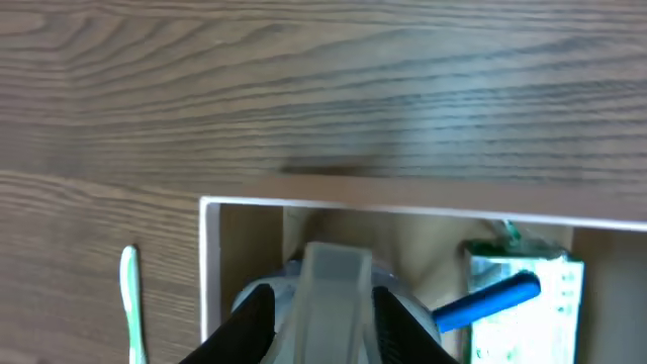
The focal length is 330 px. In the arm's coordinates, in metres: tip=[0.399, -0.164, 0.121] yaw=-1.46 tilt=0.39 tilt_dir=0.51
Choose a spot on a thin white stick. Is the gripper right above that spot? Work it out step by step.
Thin white stick: at (128, 303)
Spot straight below the gripper: (354, 216)
Offset right in the image ~ -0.176 m
Offset up in the image ~ -0.077 m
Image right, in the arm's axes = (cos(yaw), sin(yaw)) = (cos(-1.46), sin(-1.46)) = (0.111, -0.994)
Image up, in the arm's axes = (-sin(yaw), cos(yaw)) = (0.994, 0.111)
Move = offset right * image right + offset up * image up = -0.176 * (0.111, -0.994) + (-0.077) * (0.994, 0.111) = (-0.096, 0.166) m
Target = tip + move = (0.399, -0.164) + (-0.096, 0.166) = (0.303, 0.002) m
Distance to move = sqrt((-0.096)**2 + 0.166**2) = 0.192 m
Lined up (within 0.02 m)? 0.192 >= 0.02, so no
